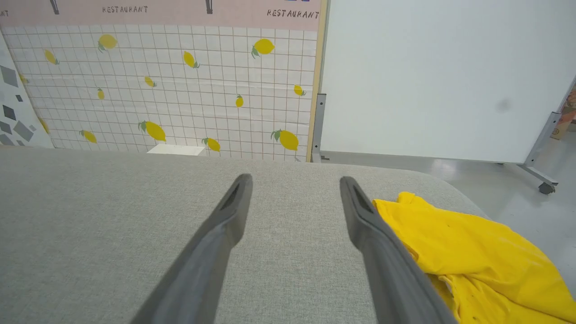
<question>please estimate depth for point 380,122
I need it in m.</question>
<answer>1.069 m</answer>
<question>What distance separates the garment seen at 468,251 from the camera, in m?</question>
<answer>0.232 m</answer>
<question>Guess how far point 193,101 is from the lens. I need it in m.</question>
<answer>0.888 m</answer>
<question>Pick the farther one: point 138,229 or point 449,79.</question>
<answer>point 449,79</answer>
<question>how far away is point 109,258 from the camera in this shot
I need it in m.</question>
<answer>0.232 m</answer>
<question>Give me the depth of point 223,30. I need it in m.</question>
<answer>0.763 m</answer>
